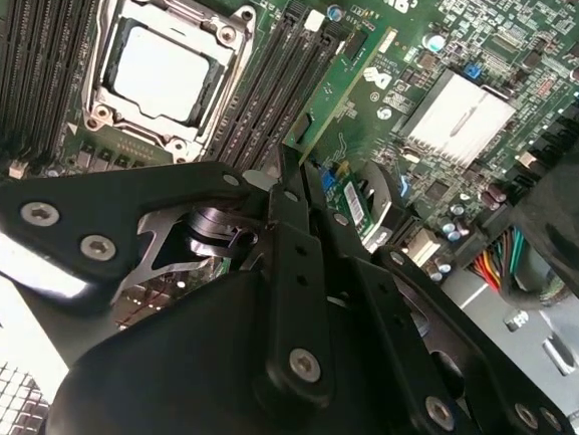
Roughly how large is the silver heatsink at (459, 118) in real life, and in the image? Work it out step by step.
Real size ≈ 4.3 cm
Edge pixels: (434, 153), (481, 89)
Size in the image = √((481 - 434)² + (153 - 89)²) = 79 px
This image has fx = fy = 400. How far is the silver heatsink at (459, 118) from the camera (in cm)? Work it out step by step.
Distance from the camera = focal length · real size / size in the image = 400 · 4.3 / 79 = 21.8 cm
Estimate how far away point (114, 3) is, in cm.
19.6
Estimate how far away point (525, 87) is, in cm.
22.0
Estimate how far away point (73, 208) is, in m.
0.079
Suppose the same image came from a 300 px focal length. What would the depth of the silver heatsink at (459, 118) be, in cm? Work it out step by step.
Distance from the camera = focal length · real size / size in the image = 300 · 4.3 / 79 = 16.3 cm
